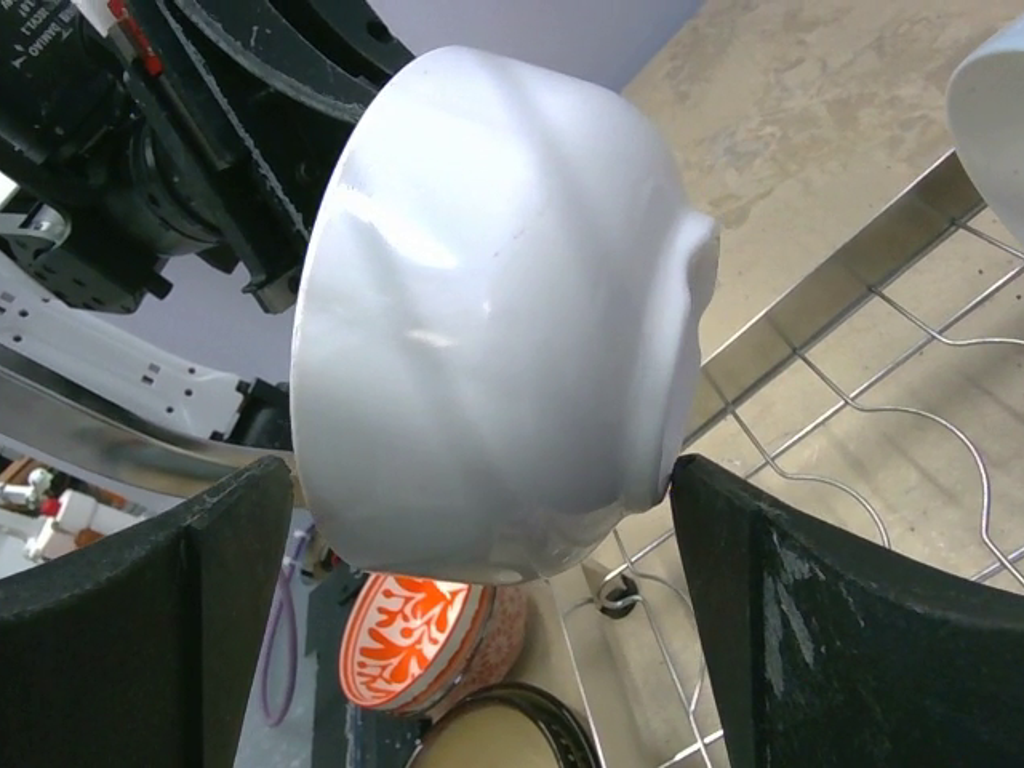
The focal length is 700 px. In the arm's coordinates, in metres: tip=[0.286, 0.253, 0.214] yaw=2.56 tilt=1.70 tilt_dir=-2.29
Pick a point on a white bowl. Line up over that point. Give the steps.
White bowl: pixel (511, 276)
Spot straight below the gripper: (902, 739)
Error right in the image: about 0.045 m (as if seen from straight overhead; perspective puts the point's pixel left of the landing spot)
Error up in the image: about -0.017 m (as if seen from straight overhead; perspective puts the point's pixel above the landing spot)
Image right, in the arm's axes = (cos(yaw), sin(yaw)) = (cos(2.56), sin(2.56)) = (-0.836, 0.549)
Image up, in the arm's axes = (-sin(yaw), cos(yaw)) = (-0.549, -0.836)
Move = error right * image right + error up * image up = 0.045 * (-0.836, 0.549) + (-0.017) * (-0.549, -0.836) = (-0.028, 0.039) m
Goal = tip + move = (0.286, 0.253) + (-0.028, 0.039) = (0.258, 0.292) m
Length of the move = sqrt((-0.028)^2 + 0.039^2) = 0.048 m
Lined up already (within 0.02 m)? 0.048 >= 0.02, so no
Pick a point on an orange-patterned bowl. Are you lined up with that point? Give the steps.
Orange-patterned bowl: pixel (421, 624)
Spot straight below the gripper: (902, 739)
Error right in the image: about -0.221 m
Error up in the image: about 0.125 m
Image right, in the arm's axes = (cos(yaw), sin(yaw)) = (cos(2.56), sin(2.56)) = (-0.836, 0.549)
Image up, in the arm's axes = (-sin(yaw), cos(yaw)) = (-0.549, -0.836)
Move = error right * image right + error up * image up = -0.221 * (-0.836, 0.549) + 0.125 * (-0.549, -0.836) = (0.116, -0.226) m
Goal = tip + move = (0.286, 0.253) + (0.116, -0.226) = (0.402, 0.027) m
Length of the move = sqrt(0.116^2 + (-0.226)^2) = 0.254 m
Lined up (within 0.02 m)? 0.254 >= 0.02, so no
